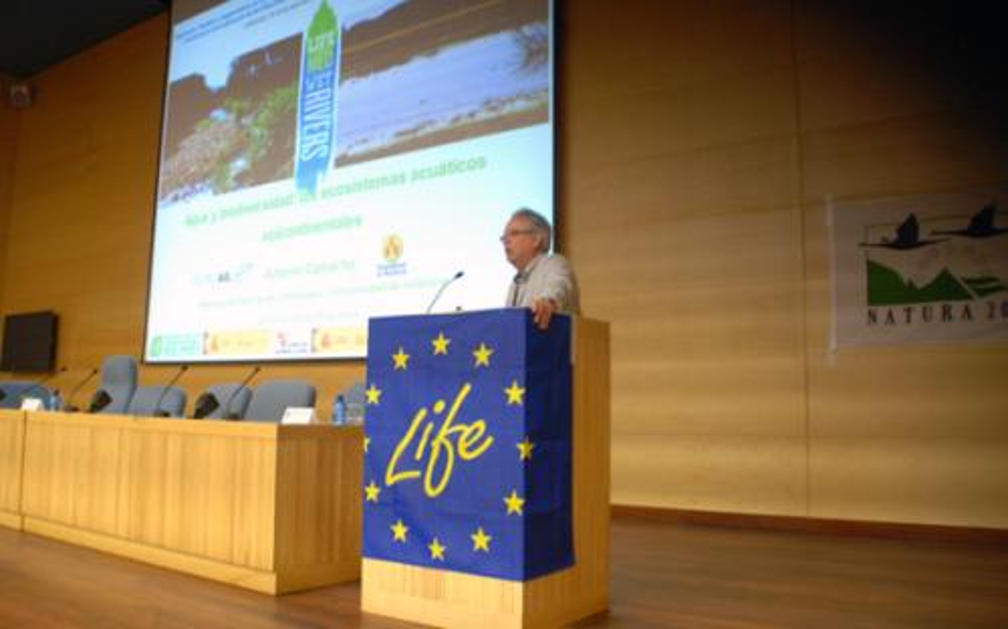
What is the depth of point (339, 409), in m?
3.146
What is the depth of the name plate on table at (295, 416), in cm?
292.4
